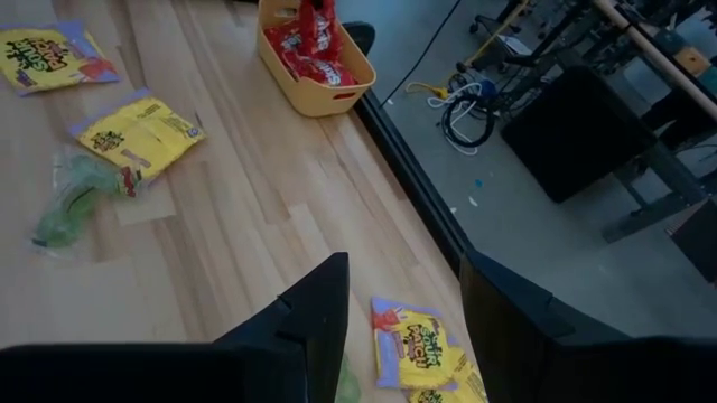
How much distance separates the camera from the yellow packet near (x=417, y=345)? Round it. Don't use digits. -> thirty-three centimetres
need to line up on the yellow packet near (x=417, y=345), how much each way
Round it. Don't use digits. -> right by four centimetres and down by eighteen centimetres
